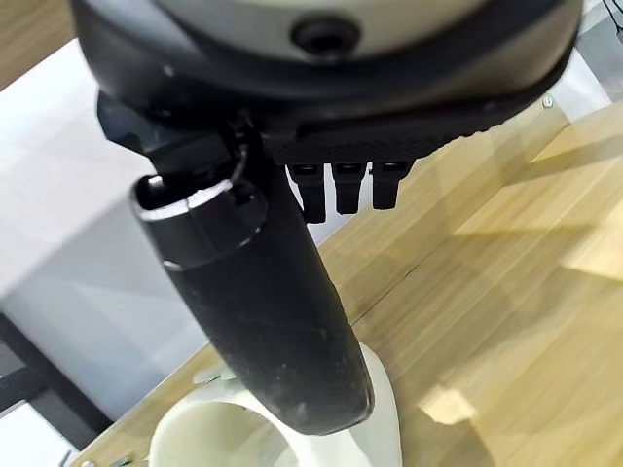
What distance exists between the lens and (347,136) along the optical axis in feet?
0.201

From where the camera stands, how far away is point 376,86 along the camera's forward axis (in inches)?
1.91

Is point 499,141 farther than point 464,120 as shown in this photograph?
Yes

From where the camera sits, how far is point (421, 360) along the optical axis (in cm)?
18.2

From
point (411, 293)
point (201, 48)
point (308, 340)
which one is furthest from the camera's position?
point (411, 293)

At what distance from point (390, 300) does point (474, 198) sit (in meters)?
0.125

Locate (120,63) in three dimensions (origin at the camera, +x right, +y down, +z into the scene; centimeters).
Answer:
(-3.1, -2.9, 4.8)

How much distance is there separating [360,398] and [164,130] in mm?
89

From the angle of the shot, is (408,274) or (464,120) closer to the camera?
(464,120)

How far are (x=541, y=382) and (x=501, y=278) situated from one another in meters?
0.083

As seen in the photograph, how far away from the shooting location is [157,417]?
232 millimetres

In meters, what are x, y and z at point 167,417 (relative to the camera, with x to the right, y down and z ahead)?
(-0.073, 0.090, 0.151)

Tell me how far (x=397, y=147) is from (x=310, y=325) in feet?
0.152

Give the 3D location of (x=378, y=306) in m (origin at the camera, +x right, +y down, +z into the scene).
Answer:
(0.061, 0.058, 0.262)

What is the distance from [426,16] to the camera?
41 millimetres

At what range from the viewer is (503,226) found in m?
0.230

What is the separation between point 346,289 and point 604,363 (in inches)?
6.82

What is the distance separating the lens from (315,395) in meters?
0.081

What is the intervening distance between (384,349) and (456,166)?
183 millimetres

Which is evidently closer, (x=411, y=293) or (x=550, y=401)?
(x=550, y=401)

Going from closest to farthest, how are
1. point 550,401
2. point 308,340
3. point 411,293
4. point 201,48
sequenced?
point 201,48 < point 308,340 < point 550,401 < point 411,293

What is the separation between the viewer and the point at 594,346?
0.112 m

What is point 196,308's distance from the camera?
6.3cm
